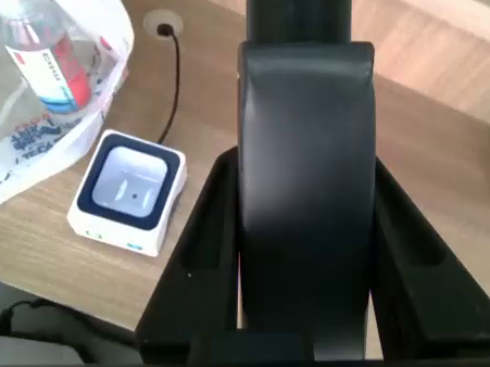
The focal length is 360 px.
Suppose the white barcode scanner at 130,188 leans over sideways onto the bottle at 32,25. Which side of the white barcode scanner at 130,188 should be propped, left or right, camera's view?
left
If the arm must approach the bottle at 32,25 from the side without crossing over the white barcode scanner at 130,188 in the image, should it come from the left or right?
left
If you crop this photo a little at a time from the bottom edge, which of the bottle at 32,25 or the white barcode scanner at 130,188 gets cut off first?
the white barcode scanner
